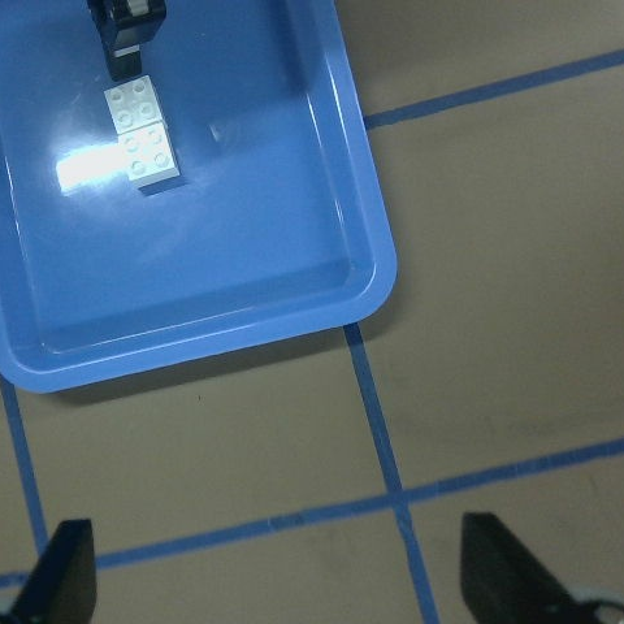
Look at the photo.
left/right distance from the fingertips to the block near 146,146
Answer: 67 mm left
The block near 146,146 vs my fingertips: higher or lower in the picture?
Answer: Higher
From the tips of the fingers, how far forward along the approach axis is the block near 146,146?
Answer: About 253 mm
